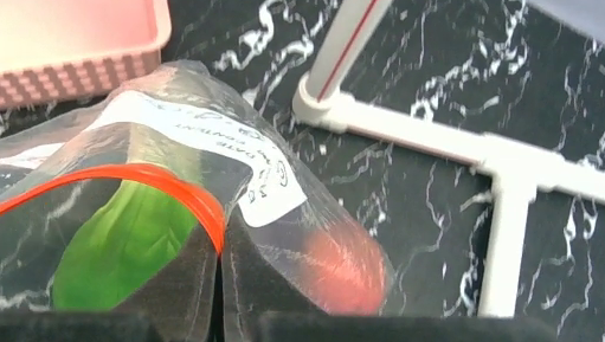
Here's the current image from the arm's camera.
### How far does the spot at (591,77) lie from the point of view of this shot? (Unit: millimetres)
Measured from the camera, the spot at (591,77) is 541mm away.

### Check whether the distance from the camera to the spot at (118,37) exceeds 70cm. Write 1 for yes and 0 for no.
0

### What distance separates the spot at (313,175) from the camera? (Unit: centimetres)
The camera is separated from the spot at (313,175) by 44.8cm.

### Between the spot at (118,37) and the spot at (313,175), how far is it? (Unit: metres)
A string stretched from the spot at (313,175) to the spot at (118,37) would measure 0.215m.

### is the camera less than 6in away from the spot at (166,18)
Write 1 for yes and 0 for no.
0

